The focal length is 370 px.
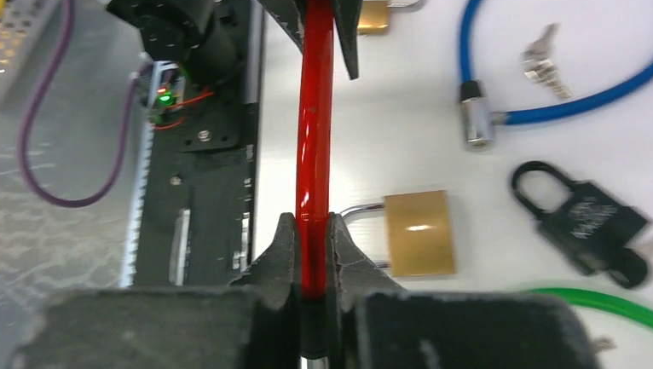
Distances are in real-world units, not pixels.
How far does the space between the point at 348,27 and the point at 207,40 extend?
20.6 centimetres

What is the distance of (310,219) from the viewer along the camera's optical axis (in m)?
0.13

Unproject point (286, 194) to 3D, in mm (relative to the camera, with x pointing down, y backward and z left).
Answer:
(9, -343, 38)

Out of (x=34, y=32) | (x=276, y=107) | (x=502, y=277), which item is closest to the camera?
(x=502, y=277)

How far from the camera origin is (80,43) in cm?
46.1

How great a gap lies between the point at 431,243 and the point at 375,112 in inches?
5.26

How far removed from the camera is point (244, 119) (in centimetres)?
37.1

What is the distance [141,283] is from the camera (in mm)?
341

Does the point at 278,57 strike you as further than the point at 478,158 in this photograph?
Yes

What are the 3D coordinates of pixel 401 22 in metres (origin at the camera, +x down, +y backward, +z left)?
(-0.165, -0.374, -0.077)

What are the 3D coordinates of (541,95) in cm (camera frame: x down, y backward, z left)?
(-7.9, -32.3, -18.9)

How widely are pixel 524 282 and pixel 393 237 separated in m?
0.10

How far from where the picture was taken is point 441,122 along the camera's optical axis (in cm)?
33.4

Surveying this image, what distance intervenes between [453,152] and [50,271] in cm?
40.7

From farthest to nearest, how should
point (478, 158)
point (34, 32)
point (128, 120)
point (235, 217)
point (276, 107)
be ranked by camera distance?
point (34, 32)
point (128, 120)
point (276, 107)
point (235, 217)
point (478, 158)

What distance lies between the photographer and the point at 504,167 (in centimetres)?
31.1

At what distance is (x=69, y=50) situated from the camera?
0.46 m

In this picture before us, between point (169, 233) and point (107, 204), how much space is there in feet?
0.27

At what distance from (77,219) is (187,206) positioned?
12.7 centimetres

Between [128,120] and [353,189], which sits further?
[128,120]

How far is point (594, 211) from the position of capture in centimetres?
26.3

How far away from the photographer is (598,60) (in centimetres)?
32.2

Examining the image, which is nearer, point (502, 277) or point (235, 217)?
point (502, 277)
